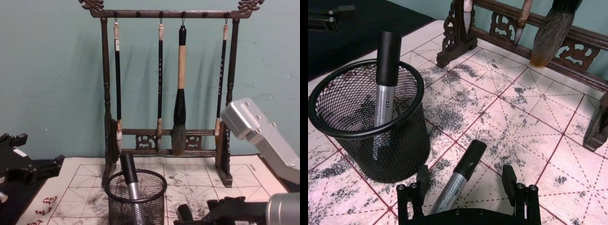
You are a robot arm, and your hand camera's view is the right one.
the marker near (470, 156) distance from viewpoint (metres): 0.198
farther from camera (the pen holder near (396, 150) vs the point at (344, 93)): point at (344, 93)
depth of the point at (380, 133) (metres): 0.125
